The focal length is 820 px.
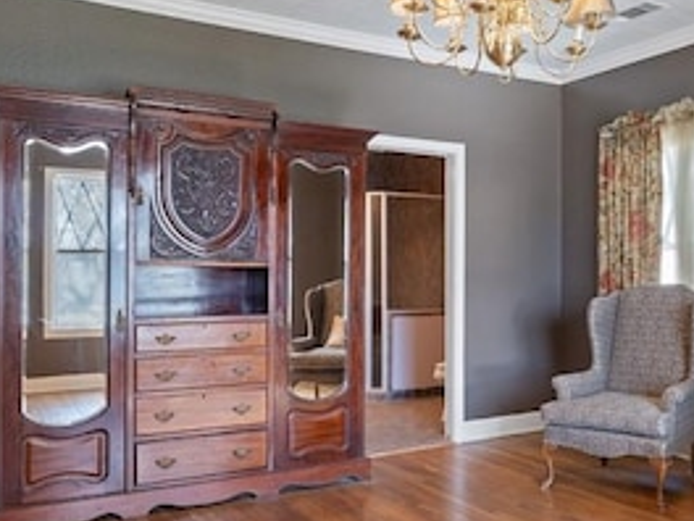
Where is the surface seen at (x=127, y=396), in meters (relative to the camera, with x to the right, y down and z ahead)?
(-1.08, 0.70, 4.54)

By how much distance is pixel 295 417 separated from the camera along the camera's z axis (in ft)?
16.0

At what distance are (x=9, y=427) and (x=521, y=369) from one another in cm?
351

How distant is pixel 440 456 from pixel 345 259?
161 cm

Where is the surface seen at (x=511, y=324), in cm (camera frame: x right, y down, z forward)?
(127, 50, 624)

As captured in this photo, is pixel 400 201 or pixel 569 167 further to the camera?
pixel 400 201

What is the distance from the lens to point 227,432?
4.71 meters

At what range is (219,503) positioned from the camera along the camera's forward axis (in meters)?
4.66

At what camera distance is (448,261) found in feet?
20.1

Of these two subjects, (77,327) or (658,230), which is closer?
(77,327)

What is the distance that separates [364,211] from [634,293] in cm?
177

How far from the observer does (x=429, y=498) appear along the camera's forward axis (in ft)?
15.0

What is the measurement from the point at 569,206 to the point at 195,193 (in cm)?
301

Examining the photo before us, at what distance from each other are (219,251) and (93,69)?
127 cm

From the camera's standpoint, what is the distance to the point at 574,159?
20.7 ft

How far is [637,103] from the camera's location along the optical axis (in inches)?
223

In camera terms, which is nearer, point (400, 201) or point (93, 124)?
point (93, 124)

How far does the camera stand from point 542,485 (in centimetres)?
470

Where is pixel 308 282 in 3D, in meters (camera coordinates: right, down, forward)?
(-0.19, 0.14, 4.94)

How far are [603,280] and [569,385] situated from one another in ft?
4.01

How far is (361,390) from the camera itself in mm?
5051

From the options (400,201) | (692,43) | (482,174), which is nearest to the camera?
(692,43)

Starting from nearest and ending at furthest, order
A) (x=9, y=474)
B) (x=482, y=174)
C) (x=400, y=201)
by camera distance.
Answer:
1. (x=9, y=474)
2. (x=482, y=174)
3. (x=400, y=201)
